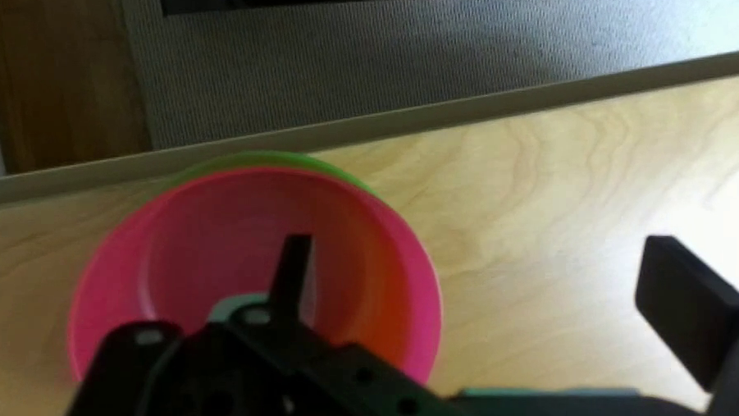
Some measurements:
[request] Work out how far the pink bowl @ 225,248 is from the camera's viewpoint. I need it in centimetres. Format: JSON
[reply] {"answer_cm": 23.2}
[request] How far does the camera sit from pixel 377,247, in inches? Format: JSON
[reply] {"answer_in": 8.8}
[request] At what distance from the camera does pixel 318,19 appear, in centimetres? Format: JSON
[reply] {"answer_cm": 97.9}
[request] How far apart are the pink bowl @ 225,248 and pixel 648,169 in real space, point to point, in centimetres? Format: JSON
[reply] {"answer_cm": 20.0}
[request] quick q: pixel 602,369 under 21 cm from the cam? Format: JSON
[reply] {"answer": false}
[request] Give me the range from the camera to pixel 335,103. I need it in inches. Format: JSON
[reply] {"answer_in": 39.4}
